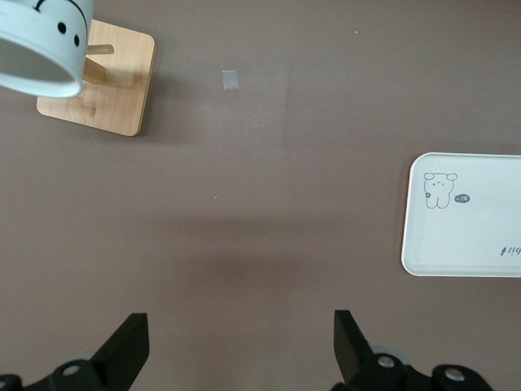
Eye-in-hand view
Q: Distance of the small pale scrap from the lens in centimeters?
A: 50.5 centimetres.
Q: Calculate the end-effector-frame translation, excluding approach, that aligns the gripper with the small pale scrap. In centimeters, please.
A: It needs 4.2 centimetres to the left and 22.7 centimetres up.
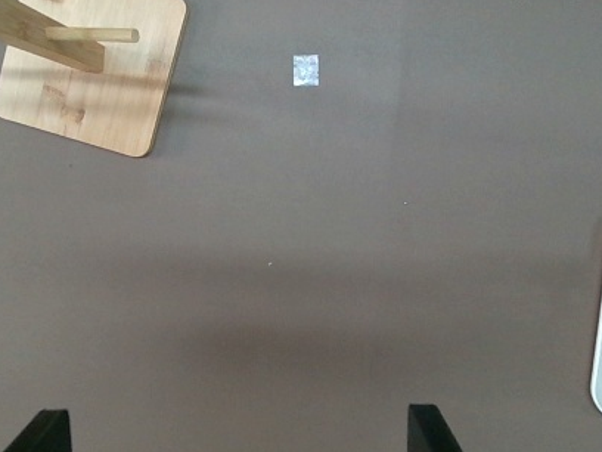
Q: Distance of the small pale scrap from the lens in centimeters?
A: 55.3 centimetres.
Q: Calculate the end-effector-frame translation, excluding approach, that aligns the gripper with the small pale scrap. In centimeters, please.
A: It needs 3.6 centimetres to the right and 16.3 centimetres up.
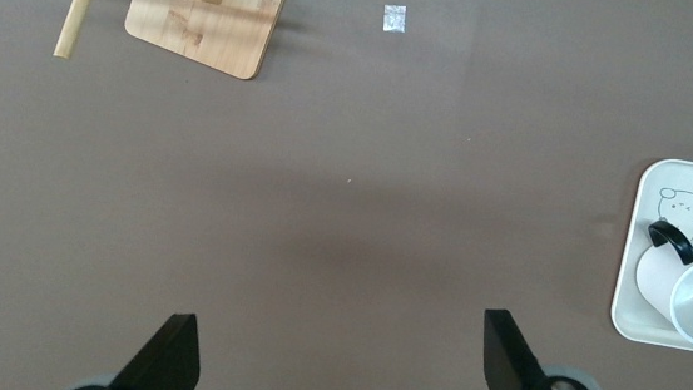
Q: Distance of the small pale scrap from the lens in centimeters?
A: 54.8 centimetres.
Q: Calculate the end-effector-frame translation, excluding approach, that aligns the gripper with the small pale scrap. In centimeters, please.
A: It needs 3.1 centimetres to the right and 17.2 centimetres up.
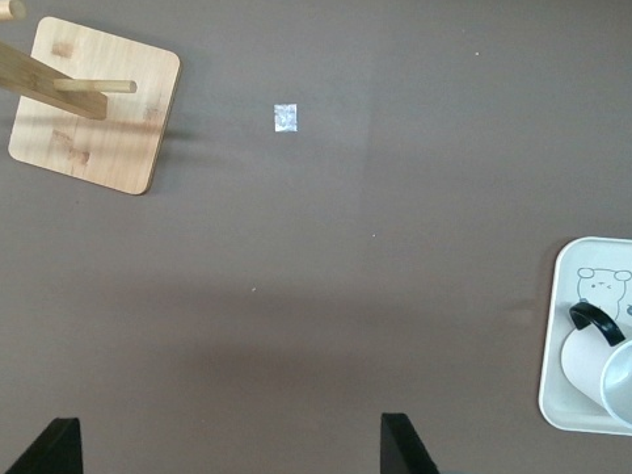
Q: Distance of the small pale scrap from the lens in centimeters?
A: 55.4 centimetres.
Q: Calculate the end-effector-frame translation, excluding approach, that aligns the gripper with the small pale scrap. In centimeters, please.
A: It needs 2.9 centimetres to the right and 16.2 centimetres up.
